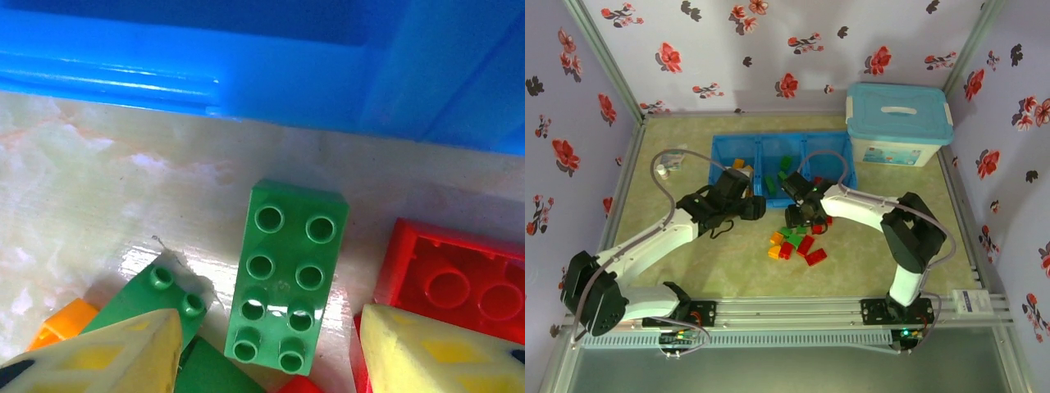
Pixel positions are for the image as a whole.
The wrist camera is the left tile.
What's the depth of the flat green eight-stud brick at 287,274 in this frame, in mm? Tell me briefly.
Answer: 105 mm from the camera.
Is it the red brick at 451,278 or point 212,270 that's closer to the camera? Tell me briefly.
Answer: The red brick at 451,278, it seems.
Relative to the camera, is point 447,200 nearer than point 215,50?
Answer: nope
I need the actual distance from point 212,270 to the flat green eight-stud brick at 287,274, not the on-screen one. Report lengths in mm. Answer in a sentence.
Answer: My estimate is 38 mm.
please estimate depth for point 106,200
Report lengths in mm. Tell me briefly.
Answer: Close to 129 mm.
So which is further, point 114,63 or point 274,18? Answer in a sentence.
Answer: Point 274,18 lies farther out.
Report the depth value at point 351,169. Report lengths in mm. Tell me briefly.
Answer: Depth: 116 mm.
